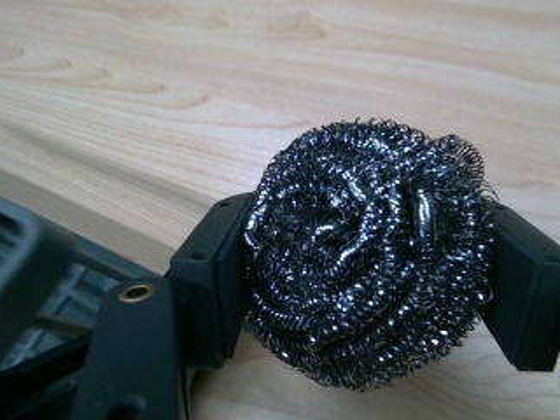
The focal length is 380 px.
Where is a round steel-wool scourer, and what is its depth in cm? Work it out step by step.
Location: (370, 224)
Edge pixels: (369, 121), (369, 387)
Size in pixels = 387 - 121 = 266 px
True size ~ 5.8 cm
Distance = focal length * true size / size in pixels = 380 * 5.8 / 266 = 8.3 cm
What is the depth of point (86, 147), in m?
0.216
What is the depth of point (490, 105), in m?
0.179
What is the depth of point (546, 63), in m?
0.184
